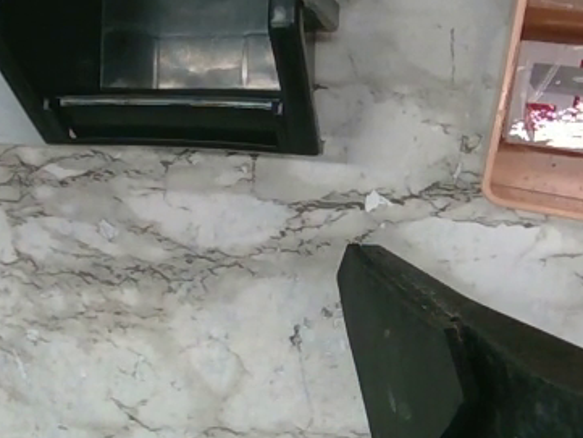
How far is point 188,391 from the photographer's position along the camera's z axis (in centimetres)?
31.9

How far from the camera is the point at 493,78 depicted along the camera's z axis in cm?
27.9

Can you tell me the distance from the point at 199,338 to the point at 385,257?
19.3 cm

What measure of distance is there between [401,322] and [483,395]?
0.029 metres

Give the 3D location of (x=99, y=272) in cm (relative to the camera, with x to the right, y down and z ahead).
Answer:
(-9.1, 2.5, 32.4)

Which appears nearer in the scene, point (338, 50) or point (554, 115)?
point (554, 115)

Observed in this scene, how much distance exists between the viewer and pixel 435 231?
288 millimetres

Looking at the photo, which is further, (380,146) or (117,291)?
(117,291)

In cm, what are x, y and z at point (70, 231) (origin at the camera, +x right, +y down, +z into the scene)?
(-10.6, 0.6, 32.6)

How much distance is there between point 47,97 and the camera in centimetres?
27.1

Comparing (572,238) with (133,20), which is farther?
(133,20)

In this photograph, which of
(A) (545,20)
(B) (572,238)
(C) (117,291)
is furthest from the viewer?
(C) (117,291)

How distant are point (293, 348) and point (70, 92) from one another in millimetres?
145

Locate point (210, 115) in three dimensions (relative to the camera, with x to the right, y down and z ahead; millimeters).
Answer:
(-31, -39, 263)

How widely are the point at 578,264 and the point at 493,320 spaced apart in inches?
7.35

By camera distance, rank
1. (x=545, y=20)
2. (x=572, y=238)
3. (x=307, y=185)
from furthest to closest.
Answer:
(x=307, y=185), (x=572, y=238), (x=545, y=20)

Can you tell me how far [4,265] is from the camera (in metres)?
0.337

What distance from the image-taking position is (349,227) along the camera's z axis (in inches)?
11.63

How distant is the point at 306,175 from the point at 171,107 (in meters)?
0.066

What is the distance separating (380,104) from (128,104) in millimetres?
101

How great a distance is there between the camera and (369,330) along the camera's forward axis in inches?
5.37

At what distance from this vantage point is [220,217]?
0.308 metres

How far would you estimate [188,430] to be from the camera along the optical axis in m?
0.320
